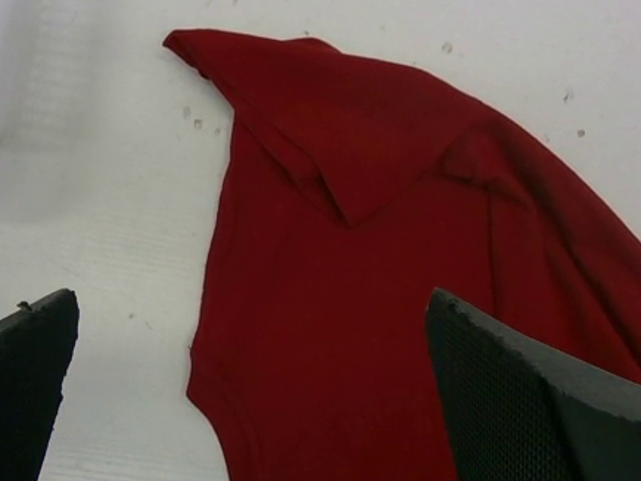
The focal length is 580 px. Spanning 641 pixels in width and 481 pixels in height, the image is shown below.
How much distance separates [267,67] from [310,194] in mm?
86

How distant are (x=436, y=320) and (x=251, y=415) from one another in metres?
0.234

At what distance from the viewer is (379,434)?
1.166 ft

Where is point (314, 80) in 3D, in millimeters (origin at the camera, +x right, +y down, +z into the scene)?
(-4, -103, 370)

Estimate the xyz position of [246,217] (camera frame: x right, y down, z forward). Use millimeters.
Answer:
(-48, -15, 366)

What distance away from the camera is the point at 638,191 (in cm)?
40.5

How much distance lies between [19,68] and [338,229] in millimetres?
238

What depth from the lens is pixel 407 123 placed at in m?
0.372

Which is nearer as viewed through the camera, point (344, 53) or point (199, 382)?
point (199, 382)

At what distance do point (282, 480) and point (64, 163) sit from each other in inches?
9.55

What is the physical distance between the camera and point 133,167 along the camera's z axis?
367 mm

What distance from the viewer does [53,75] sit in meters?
0.369

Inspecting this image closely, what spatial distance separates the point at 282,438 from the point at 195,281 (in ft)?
0.363

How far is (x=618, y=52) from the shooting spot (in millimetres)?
419

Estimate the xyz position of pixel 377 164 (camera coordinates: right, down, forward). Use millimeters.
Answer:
(36, -49, 371)

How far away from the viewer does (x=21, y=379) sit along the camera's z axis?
0.111 meters

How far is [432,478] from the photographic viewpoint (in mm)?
356

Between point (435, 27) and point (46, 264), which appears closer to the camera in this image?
point (46, 264)

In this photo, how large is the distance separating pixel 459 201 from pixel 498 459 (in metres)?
0.292

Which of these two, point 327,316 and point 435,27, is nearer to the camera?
point 327,316

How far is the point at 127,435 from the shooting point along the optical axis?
0.342 meters
